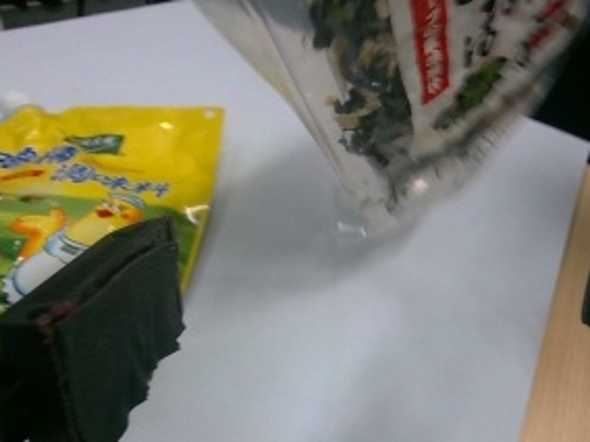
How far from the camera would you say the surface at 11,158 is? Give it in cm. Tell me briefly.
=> Somewhere near 27.3 cm.
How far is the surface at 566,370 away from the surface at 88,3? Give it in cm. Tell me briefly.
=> They're about 256.4 cm apart.
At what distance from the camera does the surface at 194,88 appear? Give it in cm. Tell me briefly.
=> Depth: 39.8 cm.
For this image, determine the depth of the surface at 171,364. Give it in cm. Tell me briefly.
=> Somewhere near 19.9 cm.
